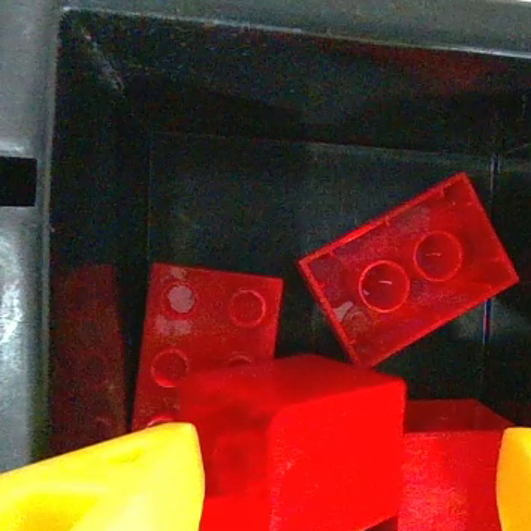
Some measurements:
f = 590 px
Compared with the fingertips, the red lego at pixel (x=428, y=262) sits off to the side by 18 mm right.
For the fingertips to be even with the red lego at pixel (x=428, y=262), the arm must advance 59 mm.
